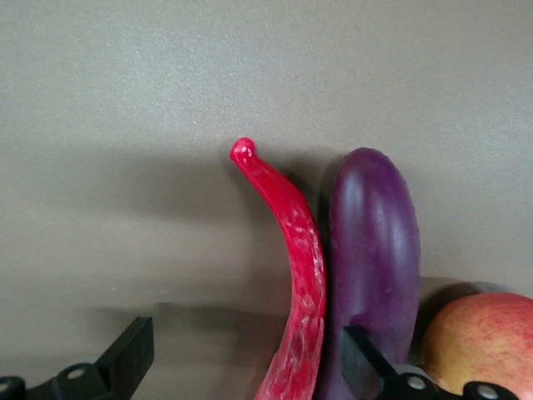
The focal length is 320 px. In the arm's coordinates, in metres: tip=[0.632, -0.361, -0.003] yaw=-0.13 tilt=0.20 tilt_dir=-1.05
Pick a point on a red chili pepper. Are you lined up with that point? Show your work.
Red chili pepper: at (291, 375)
Spot straight below the gripper: (248, 320)
Offset right in the picture ≈ 0.018 m
Offset up in the picture ≈ -0.014 m
Picture right, in the arm's axes = (cos(yaw), sin(yaw)) = (cos(-0.13), sin(-0.13)) = (0.992, -0.130)
Picture up, in the arm's axes = (-sin(yaw), cos(yaw)) = (0.130, 0.992)
Move = offset right × picture right + offset up × picture up = 0.018 × (0.992, -0.130) + (-0.014) × (0.130, 0.992) = (0.016, -0.016) m
Goal = tip + move = (0.632, -0.361) + (0.016, -0.016) = (0.648, -0.377) m
Length of the move = √(0.016² + (-0.016)²) = 0.023 m
Lined up (within 0.02 m)? 0.023 ≥ 0.02, so no
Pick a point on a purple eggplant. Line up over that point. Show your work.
Purple eggplant: at (375, 242)
Spot straight below the gripper: (248, 320)
Offset right in the picture ≈ 0.053 m
Offset up in the picture ≈ 0.050 m
Picture right, in the arm's axes = (cos(yaw), sin(yaw)) = (cos(-0.13), sin(-0.13)) = (0.992, -0.130)
Picture up, in the arm's axes = (-sin(yaw), cos(yaw)) = (0.130, 0.992)
Move = offset right × picture right + offset up × picture up = 0.053 × (0.992, -0.130) + 0.050 × (0.130, 0.992) = (0.059, 0.043) m
Goal = tip + move = (0.632, -0.361) + (0.059, 0.043) = (0.691, -0.318) m
Length of the move = √(0.059² + 0.043²) = 0.073 m
Lined up already (within 0.02 m)? 0.073 ≥ 0.02, so no
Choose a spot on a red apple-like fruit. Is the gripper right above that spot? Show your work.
Red apple-like fruit: at (478, 339)
Spot straight below the gripper: (248, 320)
Offset right in the picture ≈ 0.100 m
Offset up in the picture ≈ 0.004 m
Picture right, in the arm's axes = (cos(yaw), sin(yaw)) = (cos(-0.13), sin(-0.13)) = (0.992, -0.130)
Picture up, in the arm's axes = (-sin(yaw), cos(yaw)) = (0.130, 0.992)
Move = offset right × picture right + offset up × picture up = 0.100 × (0.992, -0.130) + 0.004 × (0.130, 0.992) = (0.100, -0.009) m
Goal = tip + move = (0.632, -0.361) + (0.100, -0.009) = (0.732, -0.370) m
Length of the move = √(0.100² + (-0.009)²) = 0.100 m
Lined up (within 0.02 m)? 0.100 ≥ 0.02, so no
